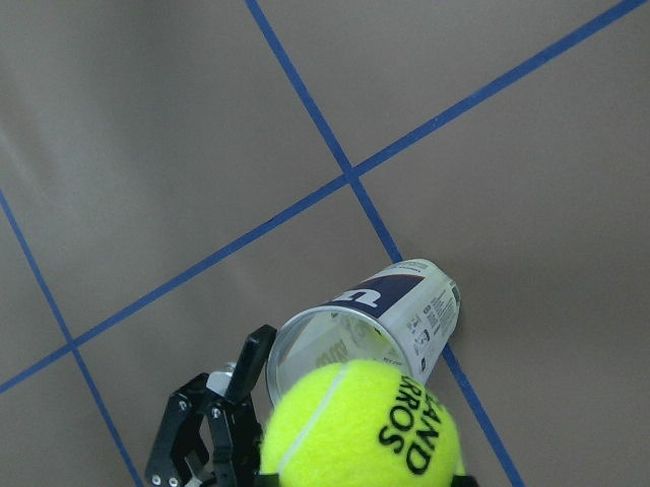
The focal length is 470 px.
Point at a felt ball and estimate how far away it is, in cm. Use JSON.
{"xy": [355, 425], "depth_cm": 13.0}
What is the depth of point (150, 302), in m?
0.510
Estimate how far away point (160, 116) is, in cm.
48.3
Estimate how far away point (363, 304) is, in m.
0.253
